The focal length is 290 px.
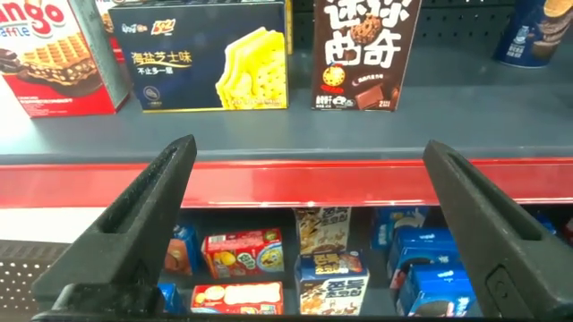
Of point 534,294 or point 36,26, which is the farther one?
point 36,26

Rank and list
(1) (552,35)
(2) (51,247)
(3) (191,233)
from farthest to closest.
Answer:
(3) (191,233) > (1) (552,35) > (2) (51,247)

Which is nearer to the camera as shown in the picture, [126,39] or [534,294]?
[534,294]

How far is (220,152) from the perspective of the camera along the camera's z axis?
0.266 metres

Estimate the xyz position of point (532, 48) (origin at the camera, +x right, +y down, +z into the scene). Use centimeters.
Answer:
(32.6, -15.5, 38.8)

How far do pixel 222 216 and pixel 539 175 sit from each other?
564mm

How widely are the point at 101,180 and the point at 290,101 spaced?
0.683 ft

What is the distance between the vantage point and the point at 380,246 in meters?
0.658

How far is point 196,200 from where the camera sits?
267 mm

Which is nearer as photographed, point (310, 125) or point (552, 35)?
point (310, 125)

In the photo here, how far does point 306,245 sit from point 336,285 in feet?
0.572

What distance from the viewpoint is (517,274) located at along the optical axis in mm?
72

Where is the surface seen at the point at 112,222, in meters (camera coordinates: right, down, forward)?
(-0.048, 0.016, 0.080)

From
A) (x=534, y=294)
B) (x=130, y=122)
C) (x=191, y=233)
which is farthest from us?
(x=191, y=233)

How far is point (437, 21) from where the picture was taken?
46.9 cm

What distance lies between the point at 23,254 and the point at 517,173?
17.21 inches

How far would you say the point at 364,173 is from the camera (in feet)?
0.839

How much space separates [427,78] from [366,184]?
0.712 feet

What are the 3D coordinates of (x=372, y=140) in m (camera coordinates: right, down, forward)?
(0.080, -0.023, 0.275)

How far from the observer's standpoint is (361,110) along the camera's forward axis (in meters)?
0.322

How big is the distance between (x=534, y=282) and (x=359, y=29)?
0.250 meters

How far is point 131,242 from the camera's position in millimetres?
73

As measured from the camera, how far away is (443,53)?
462mm
